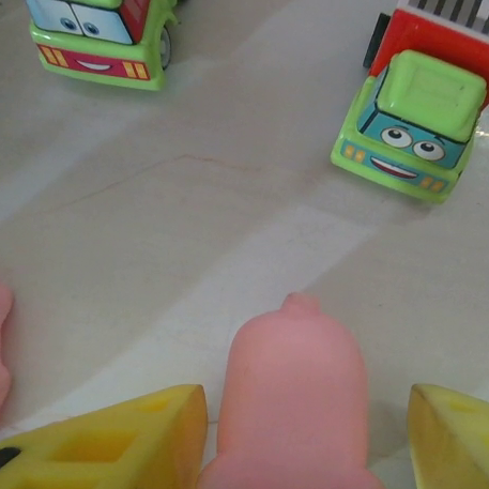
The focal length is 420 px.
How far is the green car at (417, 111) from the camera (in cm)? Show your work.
Actual size: about 3.0 cm
Opposite edges: (388, 186), (438, 60)
Size in the image = sqrt((438 - 388)^2 + (186 - 60)^2) = 136 px
Distance = focal length * actual size / size in the image = 420 * 3.0 / 136 = 9.3 cm
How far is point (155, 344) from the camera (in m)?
0.100
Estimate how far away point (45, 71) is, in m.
0.109
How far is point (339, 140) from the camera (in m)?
0.097
